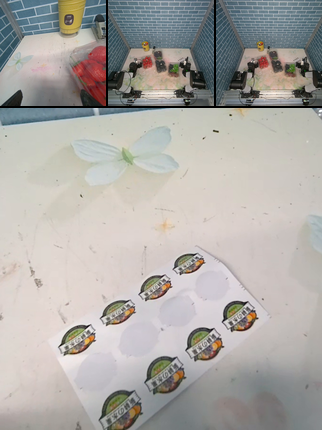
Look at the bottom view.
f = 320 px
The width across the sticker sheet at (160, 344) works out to 2.7 inches.
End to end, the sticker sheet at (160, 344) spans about 4.9 inches.
